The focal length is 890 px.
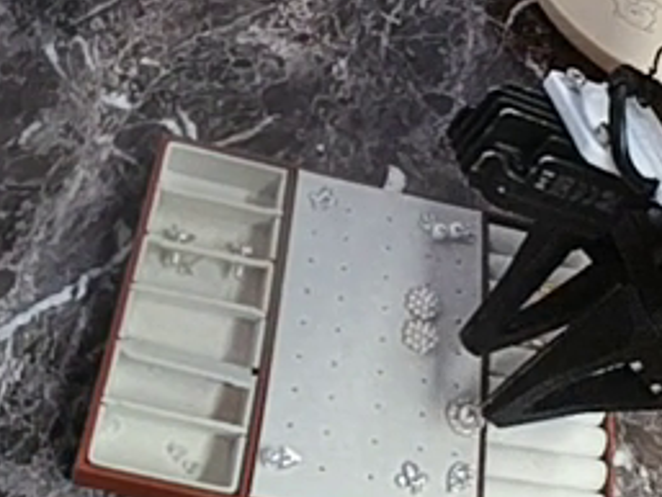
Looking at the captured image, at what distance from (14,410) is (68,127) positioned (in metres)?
0.141

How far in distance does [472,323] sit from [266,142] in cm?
14.3

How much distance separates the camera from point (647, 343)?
272 mm

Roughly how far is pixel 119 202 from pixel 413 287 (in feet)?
0.437

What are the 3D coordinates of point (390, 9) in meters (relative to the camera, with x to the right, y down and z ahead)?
(0.036, -0.136, 0.498)

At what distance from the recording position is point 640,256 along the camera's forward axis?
0.273 metres

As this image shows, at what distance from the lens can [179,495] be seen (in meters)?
0.305

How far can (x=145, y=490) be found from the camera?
304 millimetres

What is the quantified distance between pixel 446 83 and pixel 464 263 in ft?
0.431

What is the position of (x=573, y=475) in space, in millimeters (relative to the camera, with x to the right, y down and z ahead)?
(101, 92, 348)

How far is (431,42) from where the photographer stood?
0.492 metres

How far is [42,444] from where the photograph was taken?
0.318 metres

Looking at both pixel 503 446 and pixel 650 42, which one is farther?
pixel 650 42

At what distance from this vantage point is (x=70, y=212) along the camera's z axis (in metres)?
0.372

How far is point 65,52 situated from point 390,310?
0.206 meters

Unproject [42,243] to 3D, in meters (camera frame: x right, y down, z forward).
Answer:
(-0.122, -0.001, 0.361)

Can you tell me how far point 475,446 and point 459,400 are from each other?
0.020 meters

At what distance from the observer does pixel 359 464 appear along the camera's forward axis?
325 millimetres

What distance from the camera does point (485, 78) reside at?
48.8 centimetres
